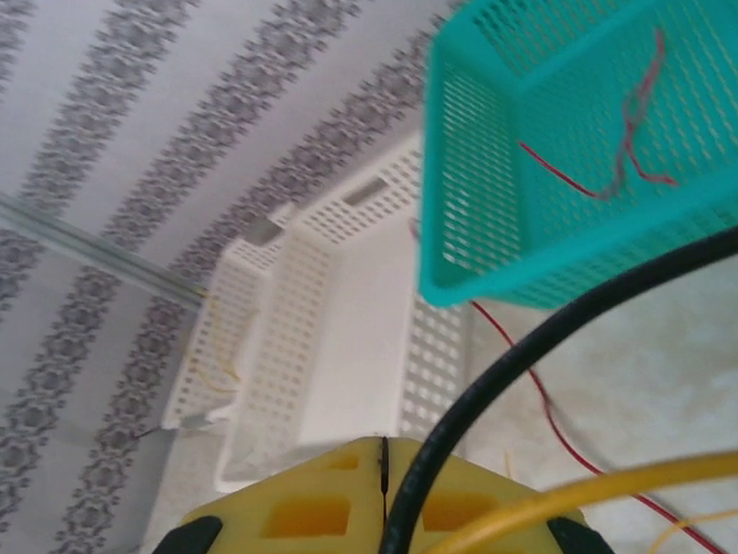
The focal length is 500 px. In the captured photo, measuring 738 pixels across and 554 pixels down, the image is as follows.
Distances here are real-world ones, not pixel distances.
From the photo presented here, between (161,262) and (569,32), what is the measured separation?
31.80 inches

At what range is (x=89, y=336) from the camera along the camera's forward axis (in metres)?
0.883

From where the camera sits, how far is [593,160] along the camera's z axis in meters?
0.415

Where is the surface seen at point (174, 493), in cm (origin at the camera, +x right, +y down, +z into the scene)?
(-29.0, 32.3, 75.0)

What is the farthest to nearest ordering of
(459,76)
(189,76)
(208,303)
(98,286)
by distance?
(98,286) > (208,303) > (189,76) > (459,76)

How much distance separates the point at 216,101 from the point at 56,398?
54.6 cm

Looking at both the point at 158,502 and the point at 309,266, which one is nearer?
the point at 309,266

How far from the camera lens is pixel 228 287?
0.801m

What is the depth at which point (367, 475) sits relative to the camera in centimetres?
7.5

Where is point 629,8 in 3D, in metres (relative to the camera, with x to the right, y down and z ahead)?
(0.242, -0.250, 0.452)

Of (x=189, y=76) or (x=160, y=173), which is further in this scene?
(x=160, y=173)

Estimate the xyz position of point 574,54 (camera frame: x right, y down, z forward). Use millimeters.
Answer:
(206, -223, 488)

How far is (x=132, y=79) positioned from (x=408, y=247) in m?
0.423

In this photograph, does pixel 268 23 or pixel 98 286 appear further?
pixel 98 286

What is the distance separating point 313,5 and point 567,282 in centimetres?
43.1

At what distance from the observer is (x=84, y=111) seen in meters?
0.698

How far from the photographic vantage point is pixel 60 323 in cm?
86.0

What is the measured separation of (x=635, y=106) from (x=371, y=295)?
12.77 inches

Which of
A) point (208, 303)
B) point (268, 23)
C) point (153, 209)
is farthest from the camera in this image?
point (153, 209)

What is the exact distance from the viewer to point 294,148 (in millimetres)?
717

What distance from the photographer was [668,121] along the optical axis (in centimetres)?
37.3

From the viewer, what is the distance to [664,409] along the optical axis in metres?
0.290

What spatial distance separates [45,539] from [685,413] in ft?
2.799
